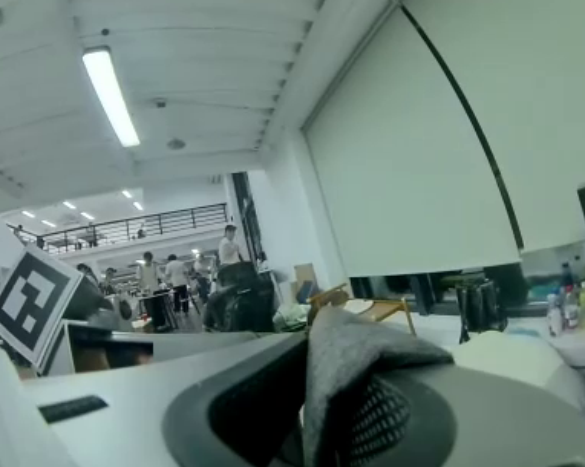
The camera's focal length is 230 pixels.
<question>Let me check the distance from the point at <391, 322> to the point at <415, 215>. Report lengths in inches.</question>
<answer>about 34.8in</answer>
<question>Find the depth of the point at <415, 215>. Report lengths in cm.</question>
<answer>about 142.0cm</answer>
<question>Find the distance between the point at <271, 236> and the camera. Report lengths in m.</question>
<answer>about 3.862m</answer>
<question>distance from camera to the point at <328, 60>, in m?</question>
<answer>about 1.614m</answer>
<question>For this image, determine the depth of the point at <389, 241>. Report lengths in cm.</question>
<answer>about 170.1cm</answer>
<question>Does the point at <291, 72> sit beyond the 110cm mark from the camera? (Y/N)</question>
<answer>Y</answer>
